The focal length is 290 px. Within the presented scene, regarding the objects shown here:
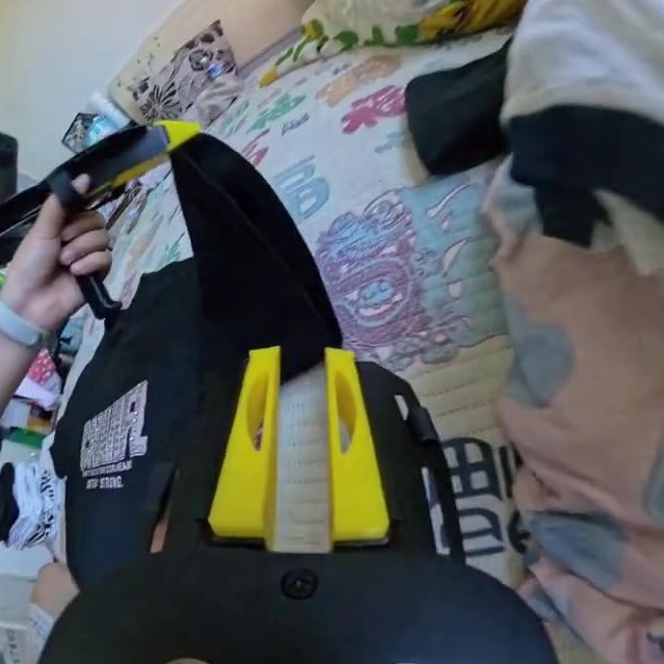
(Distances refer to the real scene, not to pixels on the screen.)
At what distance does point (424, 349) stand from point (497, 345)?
0.046 metres

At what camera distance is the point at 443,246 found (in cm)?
20.8

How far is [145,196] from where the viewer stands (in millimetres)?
1092

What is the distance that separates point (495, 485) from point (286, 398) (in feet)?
0.514

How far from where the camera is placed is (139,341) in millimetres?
383

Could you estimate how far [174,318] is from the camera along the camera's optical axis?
1.135 feet

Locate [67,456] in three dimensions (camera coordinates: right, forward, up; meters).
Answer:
(-0.643, 0.480, -0.289)

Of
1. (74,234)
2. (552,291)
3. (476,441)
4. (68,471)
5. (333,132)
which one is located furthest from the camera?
(68,471)

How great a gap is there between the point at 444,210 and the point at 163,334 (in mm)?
353

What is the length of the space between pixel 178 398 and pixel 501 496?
305 millimetres

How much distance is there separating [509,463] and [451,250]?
0.484 ft

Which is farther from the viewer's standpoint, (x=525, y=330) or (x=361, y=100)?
(x=361, y=100)

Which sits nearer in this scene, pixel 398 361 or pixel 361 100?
pixel 398 361

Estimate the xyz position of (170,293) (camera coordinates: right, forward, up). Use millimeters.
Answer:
(-229, 379, 59)

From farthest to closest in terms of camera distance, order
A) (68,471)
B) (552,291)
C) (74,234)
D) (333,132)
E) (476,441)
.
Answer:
(68,471)
(333,132)
(74,234)
(476,441)
(552,291)

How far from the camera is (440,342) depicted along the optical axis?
18.1 centimetres

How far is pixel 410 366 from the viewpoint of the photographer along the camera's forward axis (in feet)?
0.604

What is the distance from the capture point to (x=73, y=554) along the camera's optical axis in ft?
1.098

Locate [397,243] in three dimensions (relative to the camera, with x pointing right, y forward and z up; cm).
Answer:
(5.3, 23.0, 7.2)

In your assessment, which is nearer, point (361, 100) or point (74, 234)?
point (74, 234)

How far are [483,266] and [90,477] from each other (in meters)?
0.656

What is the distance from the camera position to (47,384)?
942mm

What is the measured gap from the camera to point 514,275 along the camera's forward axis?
0.147 meters
